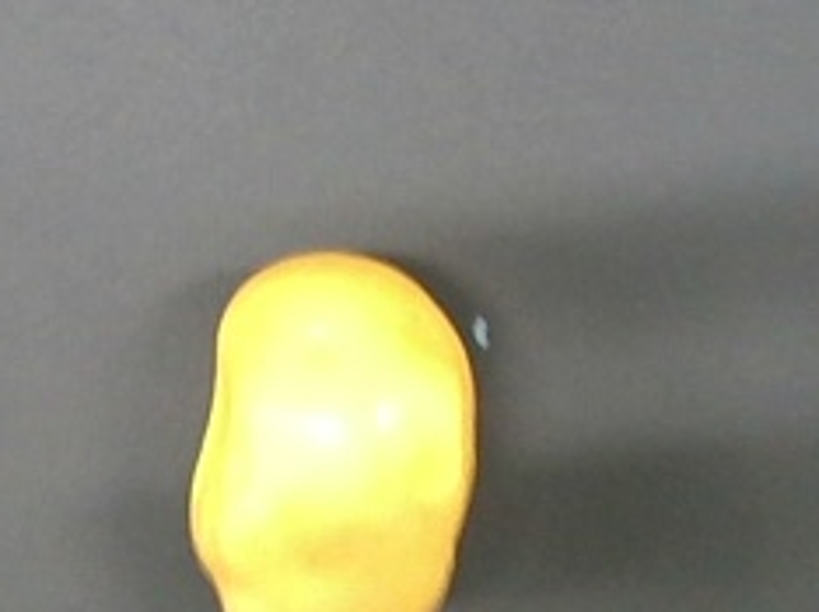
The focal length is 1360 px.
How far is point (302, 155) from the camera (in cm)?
32.9
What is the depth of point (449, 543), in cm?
29.6
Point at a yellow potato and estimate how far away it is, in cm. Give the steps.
Position in the image: (334, 477)
Endpoints: (204, 440), (469, 486)
Span in the image = sqrt((469 - 204)^2 + (486 - 440)^2) = 269 px
Actual span ≈ 5.9 cm
Distance from the camera = focal length * actual span / span in the image = 1360 * 5.9 / 269 = 29.8 cm
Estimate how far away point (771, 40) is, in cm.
32.5
